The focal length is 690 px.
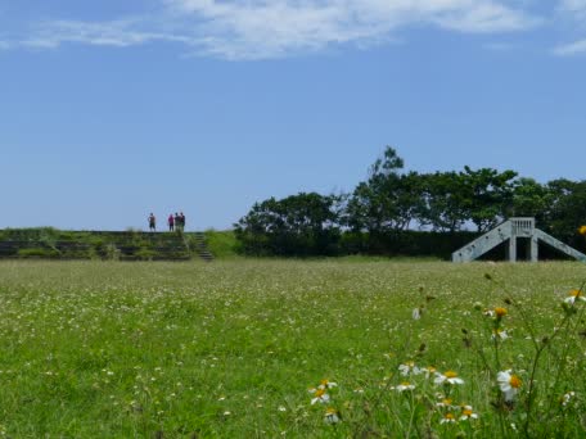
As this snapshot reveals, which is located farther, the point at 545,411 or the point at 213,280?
the point at 213,280

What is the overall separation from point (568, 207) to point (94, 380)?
139ft

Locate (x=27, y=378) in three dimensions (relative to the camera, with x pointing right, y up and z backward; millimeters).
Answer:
(-3127, -1871, -8238)

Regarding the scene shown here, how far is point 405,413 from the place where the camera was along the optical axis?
4.68 meters

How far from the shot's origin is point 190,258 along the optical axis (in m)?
41.7

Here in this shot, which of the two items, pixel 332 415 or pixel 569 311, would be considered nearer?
pixel 569 311

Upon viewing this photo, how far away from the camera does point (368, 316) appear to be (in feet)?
43.6

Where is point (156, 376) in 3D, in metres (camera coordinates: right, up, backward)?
(-1.62, -1.86, -8.23)

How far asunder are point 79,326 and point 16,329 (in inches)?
39.0

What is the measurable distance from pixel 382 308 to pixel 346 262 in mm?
25078

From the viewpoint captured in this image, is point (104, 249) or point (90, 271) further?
point (104, 249)

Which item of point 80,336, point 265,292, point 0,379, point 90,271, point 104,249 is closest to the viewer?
point 0,379

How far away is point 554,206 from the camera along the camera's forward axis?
46212 millimetres

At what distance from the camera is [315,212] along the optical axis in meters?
45.9

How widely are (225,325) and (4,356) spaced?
12.7ft

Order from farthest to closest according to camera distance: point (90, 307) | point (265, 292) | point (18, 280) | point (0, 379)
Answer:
point (18, 280)
point (265, 292)
point (90, 307)
point (0, 379)

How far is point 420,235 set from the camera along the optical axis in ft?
154

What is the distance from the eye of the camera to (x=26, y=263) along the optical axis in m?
33.8

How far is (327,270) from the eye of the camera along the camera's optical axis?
1125 inches

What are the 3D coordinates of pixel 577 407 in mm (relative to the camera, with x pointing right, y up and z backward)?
(1684, -1114, -4068)

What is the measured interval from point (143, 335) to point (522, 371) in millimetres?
6737

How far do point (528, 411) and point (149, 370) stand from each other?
632cm

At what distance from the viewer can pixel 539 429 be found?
3.73 metres
